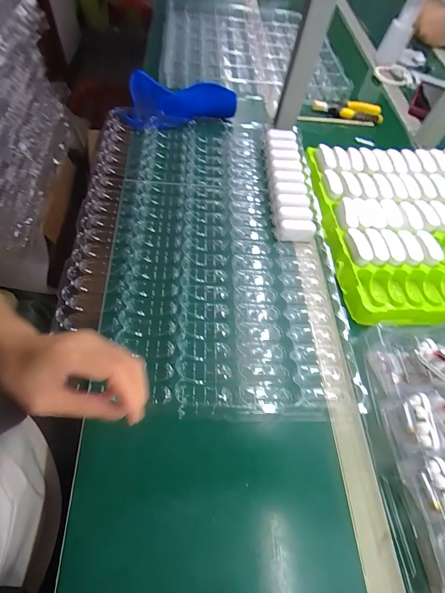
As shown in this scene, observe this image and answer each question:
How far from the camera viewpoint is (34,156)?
87.5 cm

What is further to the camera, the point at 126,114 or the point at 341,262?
the point at 126,114

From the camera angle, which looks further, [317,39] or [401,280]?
[317,39]

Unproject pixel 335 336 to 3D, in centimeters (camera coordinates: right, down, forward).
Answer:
(15.8, 6.3, 39.0)

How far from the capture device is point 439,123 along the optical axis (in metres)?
0.67

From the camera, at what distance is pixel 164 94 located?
2.245 ft

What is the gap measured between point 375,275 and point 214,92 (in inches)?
20.67

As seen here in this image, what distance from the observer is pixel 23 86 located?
805 millimetres

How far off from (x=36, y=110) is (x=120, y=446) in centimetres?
105.0

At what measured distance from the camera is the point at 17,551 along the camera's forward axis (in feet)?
0.83

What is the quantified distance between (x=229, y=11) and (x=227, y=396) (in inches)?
44.45

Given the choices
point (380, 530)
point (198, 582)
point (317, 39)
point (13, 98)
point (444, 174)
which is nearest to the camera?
point (198, 582)

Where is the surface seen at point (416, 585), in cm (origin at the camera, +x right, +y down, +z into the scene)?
(19.5, 29.4, 24.3)

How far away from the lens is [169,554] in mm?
237

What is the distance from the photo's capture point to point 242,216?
0.50 metres

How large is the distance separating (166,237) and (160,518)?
38.8 cm

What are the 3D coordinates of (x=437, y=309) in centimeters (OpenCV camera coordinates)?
(31.8, 2.7, 42.3)

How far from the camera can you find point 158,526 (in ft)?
0.82

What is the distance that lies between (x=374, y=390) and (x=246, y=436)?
0.628 ft

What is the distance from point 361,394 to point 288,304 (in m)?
0.15

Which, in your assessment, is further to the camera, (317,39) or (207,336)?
(317,39)

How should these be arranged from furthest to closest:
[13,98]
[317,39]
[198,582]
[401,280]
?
[13,98], [317,39], [401,280], [198,582]

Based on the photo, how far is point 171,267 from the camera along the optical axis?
42.5 centimetres
